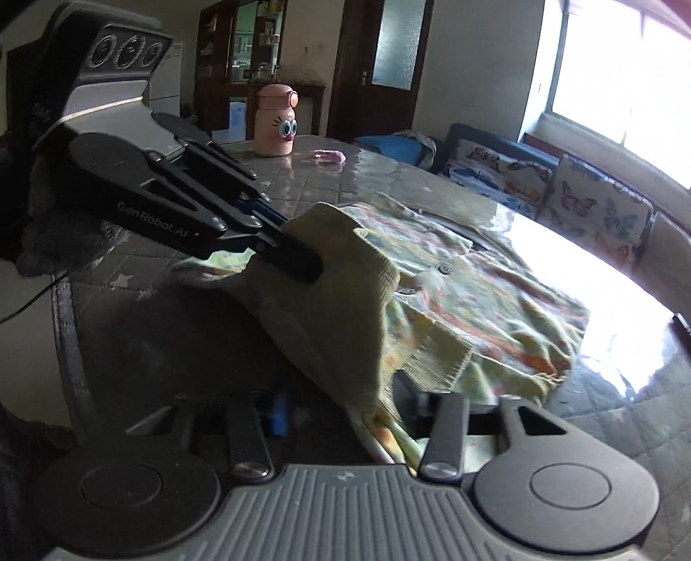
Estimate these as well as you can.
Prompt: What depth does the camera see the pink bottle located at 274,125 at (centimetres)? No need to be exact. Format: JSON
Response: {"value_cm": 56}

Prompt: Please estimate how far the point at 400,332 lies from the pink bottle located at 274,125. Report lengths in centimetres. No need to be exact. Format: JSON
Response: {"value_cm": 53}

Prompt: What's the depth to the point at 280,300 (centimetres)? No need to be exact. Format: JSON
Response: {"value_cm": 19}

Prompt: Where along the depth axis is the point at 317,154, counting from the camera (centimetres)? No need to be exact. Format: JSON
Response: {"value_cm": 61}

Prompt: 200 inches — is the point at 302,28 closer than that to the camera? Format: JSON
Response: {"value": true}

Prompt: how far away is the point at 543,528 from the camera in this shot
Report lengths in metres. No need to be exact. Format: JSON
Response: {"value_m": 0.03}

